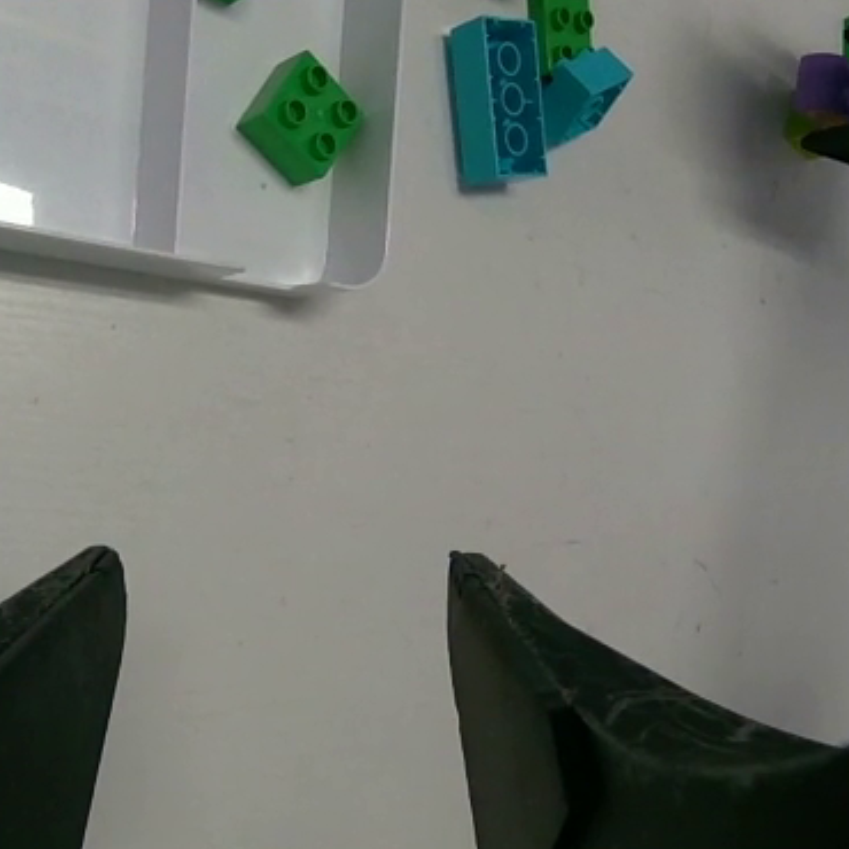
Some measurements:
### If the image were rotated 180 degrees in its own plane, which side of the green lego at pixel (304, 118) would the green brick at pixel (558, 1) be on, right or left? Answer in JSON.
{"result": "left"}

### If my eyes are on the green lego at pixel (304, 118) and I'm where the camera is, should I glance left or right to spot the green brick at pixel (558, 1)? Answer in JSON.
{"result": "right"}

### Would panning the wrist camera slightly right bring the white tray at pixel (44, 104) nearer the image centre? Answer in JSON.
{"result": "no"}

